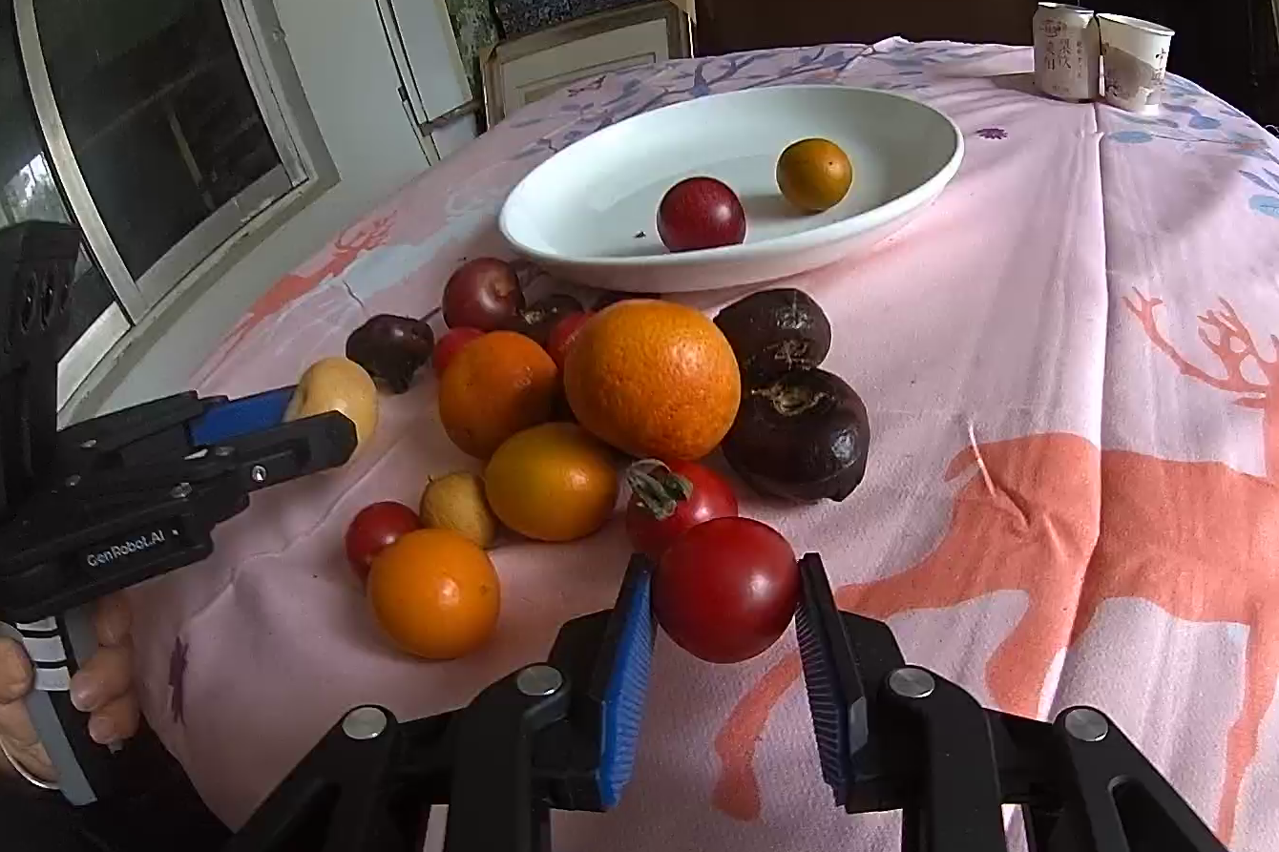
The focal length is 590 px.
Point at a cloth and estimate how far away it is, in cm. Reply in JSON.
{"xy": [1182, 442], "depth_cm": 14.7}
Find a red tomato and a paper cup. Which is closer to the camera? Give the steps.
Red tomato: pixel (725, 584), depth ~ 10.8 cm
Paper cup: pixel (1134, 51), depth ~ 33.5 cm
Depths: 10.8 < 33.5
Closer: red tomato
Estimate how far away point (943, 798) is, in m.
0.052
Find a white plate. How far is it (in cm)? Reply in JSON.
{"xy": [582, 214], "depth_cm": 33.5}
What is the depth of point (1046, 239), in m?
0.242
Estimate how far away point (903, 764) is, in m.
0.063
